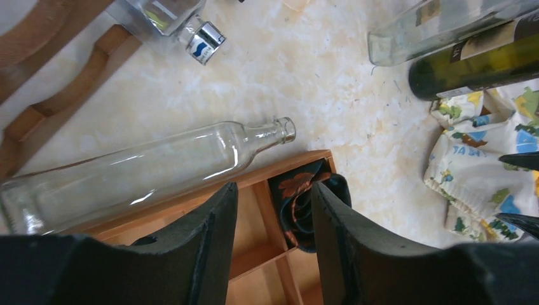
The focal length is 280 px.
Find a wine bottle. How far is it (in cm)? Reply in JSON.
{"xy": [492, 60], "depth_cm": 33.9}
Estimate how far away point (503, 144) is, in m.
0.453
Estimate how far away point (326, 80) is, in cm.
38.2
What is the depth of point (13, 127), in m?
0.208
